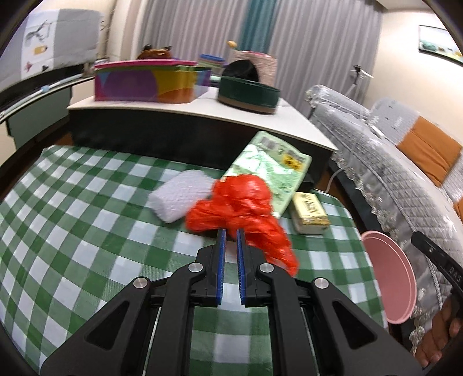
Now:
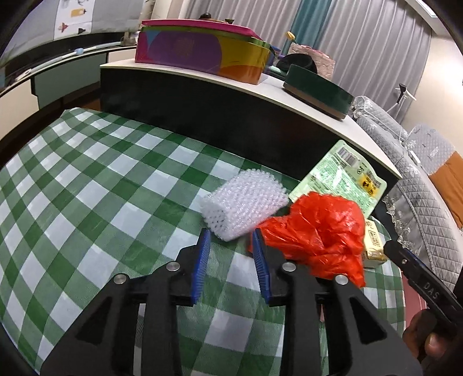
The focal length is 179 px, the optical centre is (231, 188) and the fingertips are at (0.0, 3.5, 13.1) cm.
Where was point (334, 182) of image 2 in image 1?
[257, 167]
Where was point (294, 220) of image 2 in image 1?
[215, 199]
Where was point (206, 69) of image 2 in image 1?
[149, 98]
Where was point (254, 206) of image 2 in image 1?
[184, 194]
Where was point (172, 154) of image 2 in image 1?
[131, 171]
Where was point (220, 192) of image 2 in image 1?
[159, 189]
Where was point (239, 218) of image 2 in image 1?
[173, 203]
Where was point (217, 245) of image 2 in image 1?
[165, 228]
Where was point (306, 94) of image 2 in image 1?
[235, 100]
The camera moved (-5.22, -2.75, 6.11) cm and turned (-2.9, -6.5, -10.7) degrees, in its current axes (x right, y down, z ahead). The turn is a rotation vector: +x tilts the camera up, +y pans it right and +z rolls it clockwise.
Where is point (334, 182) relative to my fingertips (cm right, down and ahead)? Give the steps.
Match in image 1: (257, 167)
Lens distortion: too large to triangulate
Depth by eye ≈ 19.4 cm
Right of the camera ≈ 12.6 cm
Down from the camera ≈ -0.7 cm
Offset = (right, down, depth) - fingertips = (12.6, -0.7, 19.4) - (0.0, 3.5, 13.1) = (12.6, -4.2, 6.3) cm
Between the fingers? no
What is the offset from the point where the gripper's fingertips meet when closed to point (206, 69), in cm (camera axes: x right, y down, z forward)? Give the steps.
Match in image 1: (149, 98)
Lens distortion: too large to triangulate
Depth by eye ≈ 22.5 cm
Right of the camera ≈ -3.8 cm
Down from the camera ≈ -18.0 cm
Offset = (right, down, depth) - fingertips = (-3.8, -18.0, 22.5) - (0.0, 3.5, 13.1) = (-3.8, -21.5, 9.4) cm
Between the fingers? no
